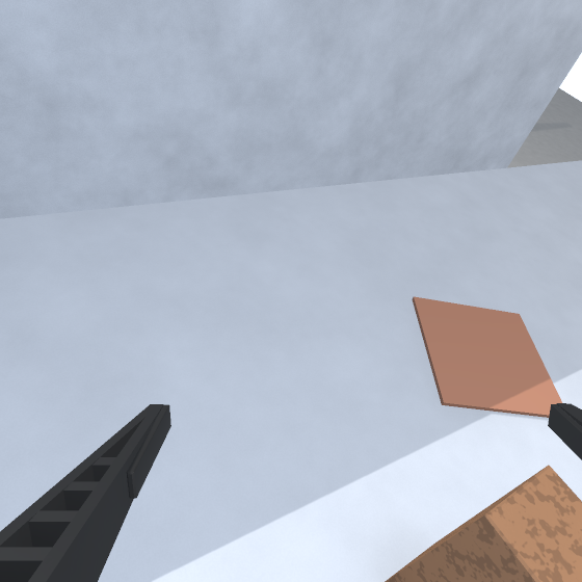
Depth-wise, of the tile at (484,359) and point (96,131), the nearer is the tile at (484,359).
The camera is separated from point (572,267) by 45.3 centimetres.
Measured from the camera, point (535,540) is 14.8 centimetres away.
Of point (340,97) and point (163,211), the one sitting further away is point (340,97).
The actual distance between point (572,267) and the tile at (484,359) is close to 19.4 centimetres.
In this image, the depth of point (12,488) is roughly 20.7 centimetres.
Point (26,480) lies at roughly 21.0 centimetres from the camera.
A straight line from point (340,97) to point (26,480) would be 45.5 centimetres long.
